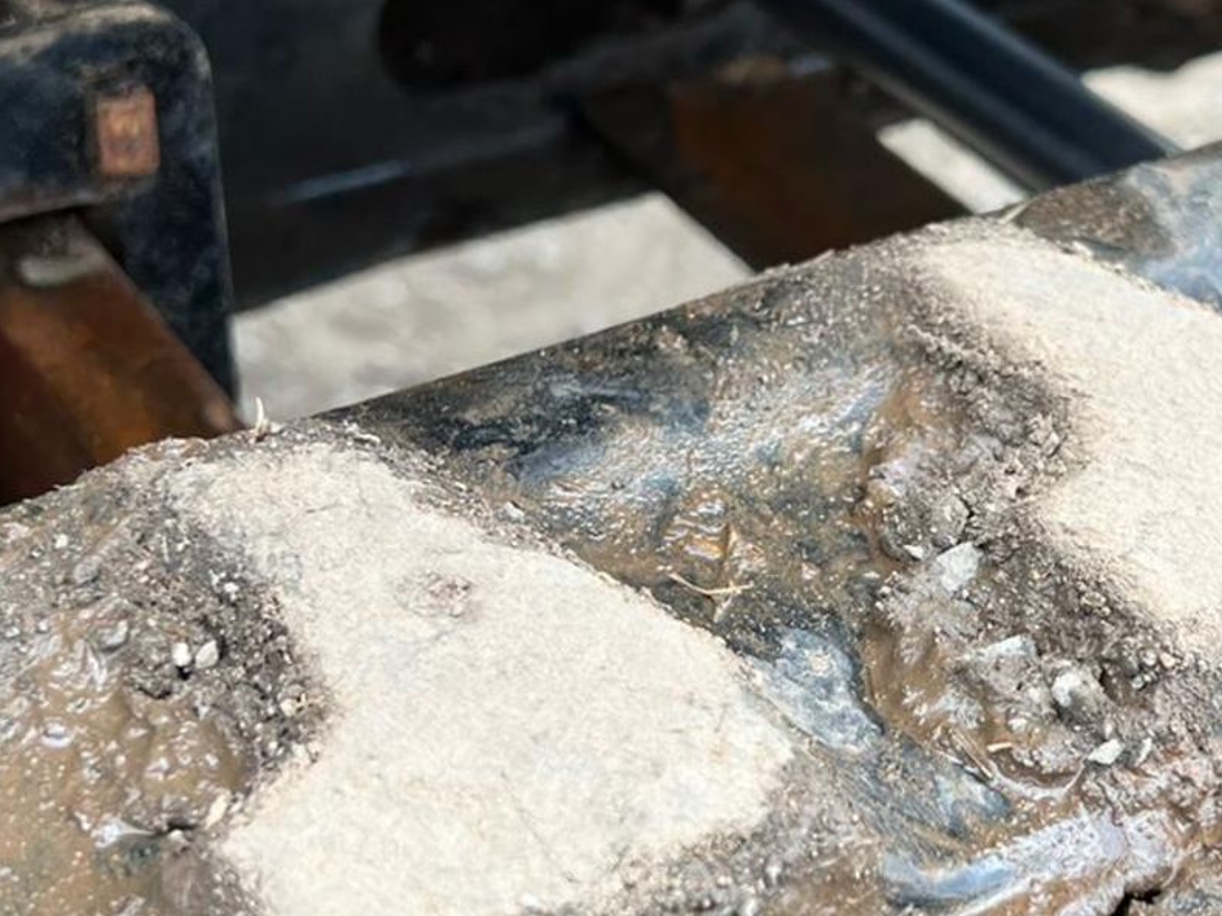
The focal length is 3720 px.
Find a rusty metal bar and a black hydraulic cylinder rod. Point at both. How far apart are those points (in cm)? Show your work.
Rusty metal bar: at (773, 161), depth ~ 110.6 cm
Black hydraulic cylinder rod: at (870, 6), depth ~ 101.0 cm
Difference across the image ~ 4.4 cm
Depth difference = 110.6 - 101.0 = 9.6 cm
Distance = sqrt(difference across the image**2 + depth difference**2) = sqrt(4.4**2 + 9.6**2) = 10.6 cm
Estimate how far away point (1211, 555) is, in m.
0.69
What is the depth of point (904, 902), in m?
0.65
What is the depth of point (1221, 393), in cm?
71.6
